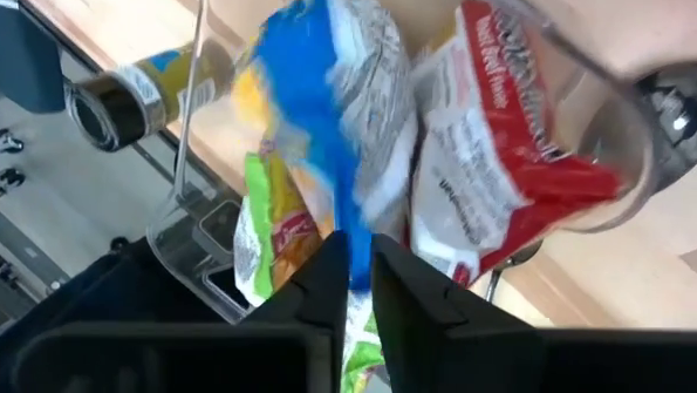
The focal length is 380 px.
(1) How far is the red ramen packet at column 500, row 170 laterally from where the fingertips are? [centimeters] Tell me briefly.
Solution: Around 4.0 cm right.
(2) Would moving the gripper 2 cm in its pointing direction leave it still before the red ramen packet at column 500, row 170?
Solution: no
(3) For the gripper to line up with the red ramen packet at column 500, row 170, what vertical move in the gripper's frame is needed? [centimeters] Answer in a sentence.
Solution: You need 2.1 cm up.
